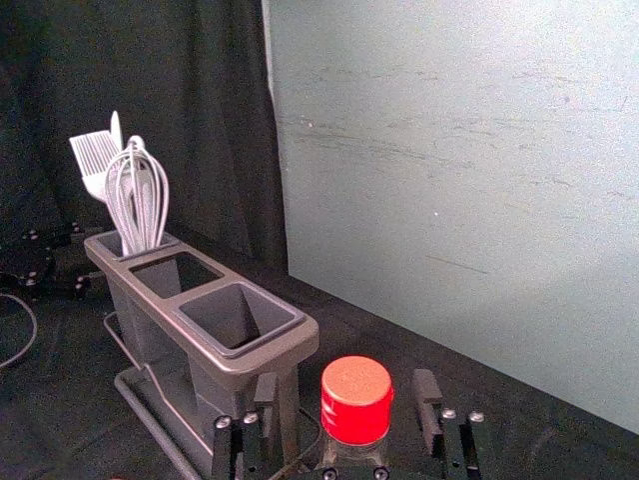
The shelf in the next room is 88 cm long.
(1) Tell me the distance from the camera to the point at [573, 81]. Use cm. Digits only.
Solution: 53.6
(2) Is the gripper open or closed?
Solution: It's open
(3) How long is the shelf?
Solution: 88 cm
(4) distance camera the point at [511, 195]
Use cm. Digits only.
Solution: 64.0
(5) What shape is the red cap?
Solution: The red cap is a short cylinder with a round, flat top.
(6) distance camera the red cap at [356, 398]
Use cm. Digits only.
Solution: 15.4
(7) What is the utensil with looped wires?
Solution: A whisk
